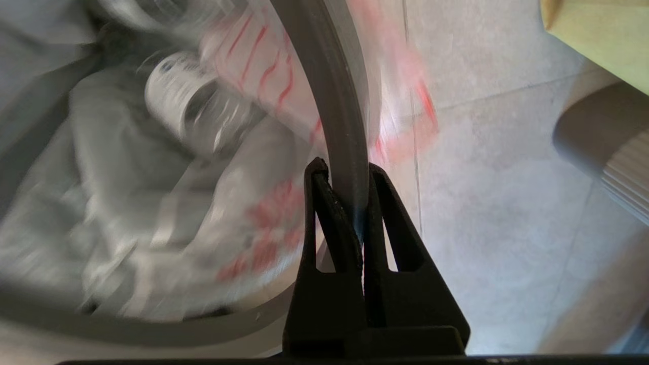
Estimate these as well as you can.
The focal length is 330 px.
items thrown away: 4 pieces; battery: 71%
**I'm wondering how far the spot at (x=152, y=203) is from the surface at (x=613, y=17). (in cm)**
The surface at (x=613, y=17) and the spot at (x=152, y=203) are 42.7 cm apart.

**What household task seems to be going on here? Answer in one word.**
Cleaning

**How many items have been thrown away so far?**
4 pieces have been thrown away so far.

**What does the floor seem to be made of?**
The floor seems to be made of pale tiles.

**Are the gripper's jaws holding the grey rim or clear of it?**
Around the rim

